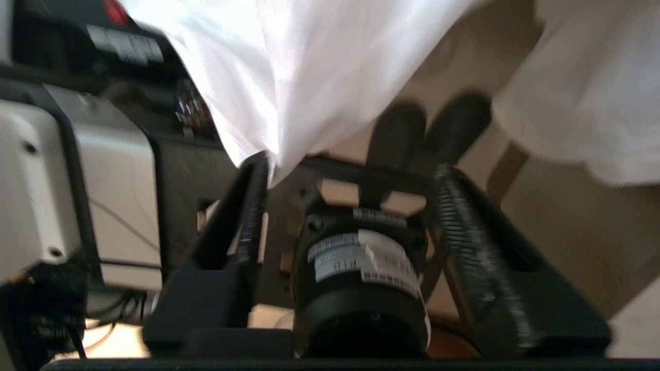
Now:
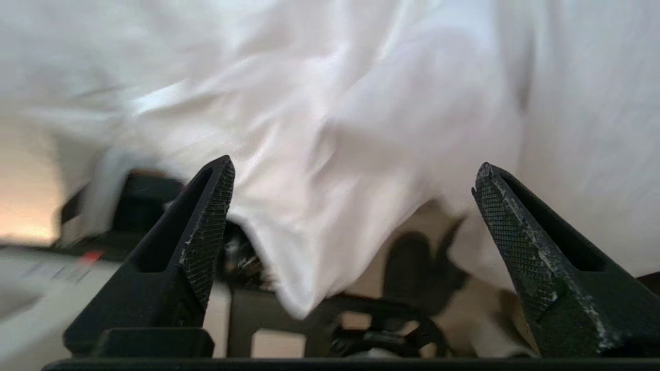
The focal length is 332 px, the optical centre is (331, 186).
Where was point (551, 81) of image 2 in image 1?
out of view
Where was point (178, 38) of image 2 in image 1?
out of view
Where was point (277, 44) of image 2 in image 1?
out of view
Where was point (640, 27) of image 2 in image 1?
out of view
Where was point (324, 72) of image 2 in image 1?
out of view
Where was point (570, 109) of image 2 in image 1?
out of view
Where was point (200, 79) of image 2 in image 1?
out of view
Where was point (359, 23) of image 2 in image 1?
out of view
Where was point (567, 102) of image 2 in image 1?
out of view
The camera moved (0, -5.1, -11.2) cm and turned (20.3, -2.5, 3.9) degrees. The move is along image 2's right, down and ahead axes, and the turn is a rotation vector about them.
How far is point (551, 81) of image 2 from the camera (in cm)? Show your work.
In image 1: out of view, so can't triangulate
Depth ≈ 21.4 cm
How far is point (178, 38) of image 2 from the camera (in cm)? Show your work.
In image 1: out of view, so can't triangulate
Depth ≈ 25.1 cm
